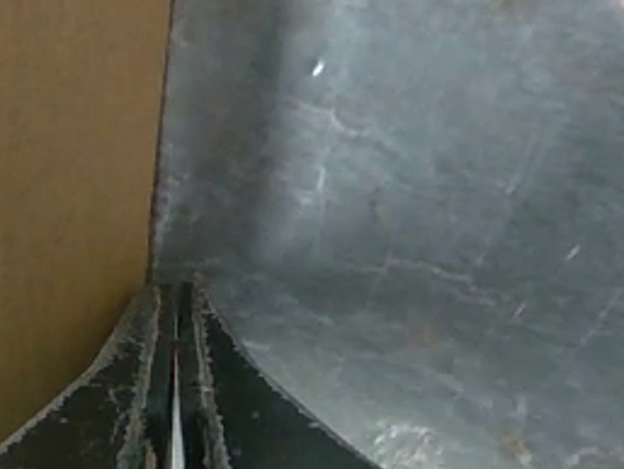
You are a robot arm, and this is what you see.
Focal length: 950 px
Query: How much greater is the camera distance to pixel x=367, y=404 than to pixel x=256, y=460?
Result: 6.6 cm
Query: Checking: how far is pixel x=151, y=98 from my camera right now?
Result: 13.8 cm
Query: What's the depth to pixel x=438, y=392?
Result: 14.7 cm
Query: distance from camera to pixel x=183, y=343?
Result: 11.9 cm
Query: Estimate the camera's range to pixel x=460, y=54.
Result: 13.1 cm
Query: distance camera pixel x=219, y=387
Result: 10.2 cm
